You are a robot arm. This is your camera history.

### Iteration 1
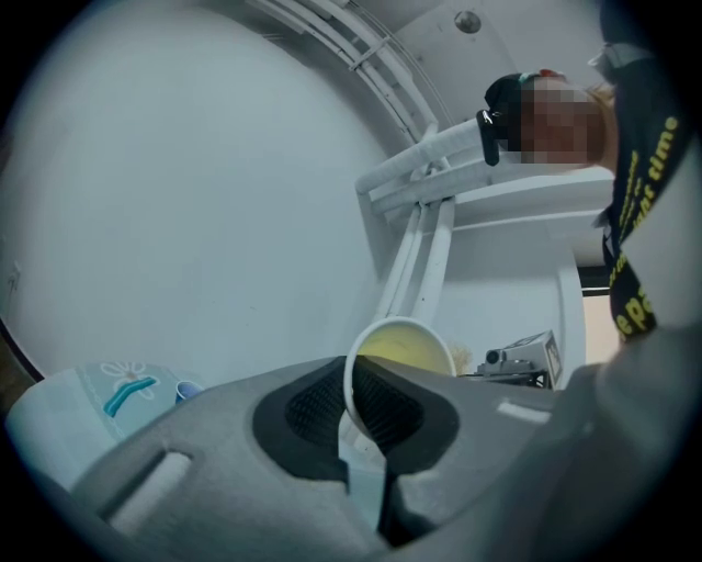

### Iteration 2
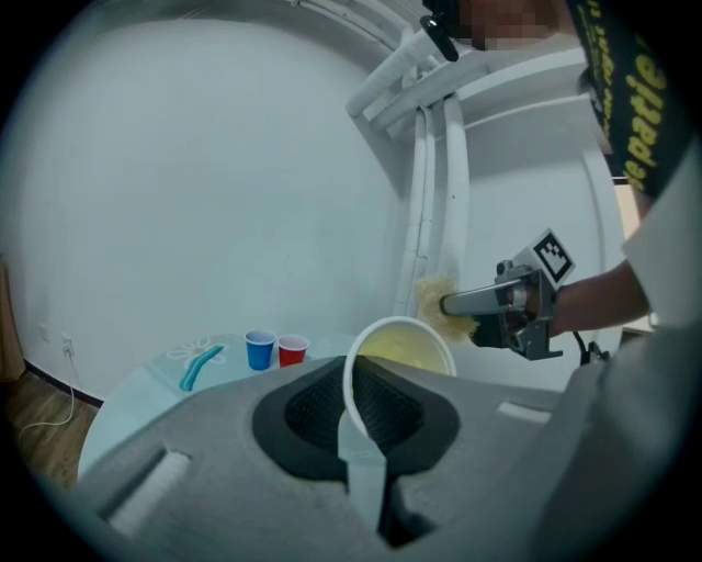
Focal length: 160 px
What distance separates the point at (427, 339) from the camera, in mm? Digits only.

116

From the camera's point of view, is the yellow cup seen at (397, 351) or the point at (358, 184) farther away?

point at (358, 184)

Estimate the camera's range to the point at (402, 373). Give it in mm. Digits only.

77

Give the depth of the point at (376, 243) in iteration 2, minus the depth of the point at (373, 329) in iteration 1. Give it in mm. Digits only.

880

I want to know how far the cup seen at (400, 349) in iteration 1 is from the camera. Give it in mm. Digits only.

124

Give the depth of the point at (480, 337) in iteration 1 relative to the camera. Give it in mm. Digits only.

590

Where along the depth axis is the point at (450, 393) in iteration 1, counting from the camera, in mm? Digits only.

55

